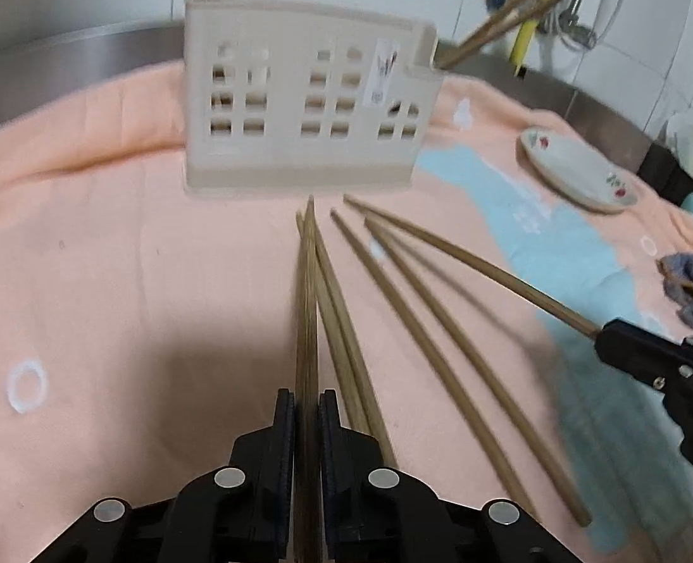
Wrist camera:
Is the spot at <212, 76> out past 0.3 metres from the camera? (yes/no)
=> no
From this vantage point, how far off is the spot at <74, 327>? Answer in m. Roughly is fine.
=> 0.16 metres
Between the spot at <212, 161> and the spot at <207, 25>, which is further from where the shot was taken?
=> the spot at <212, 161>
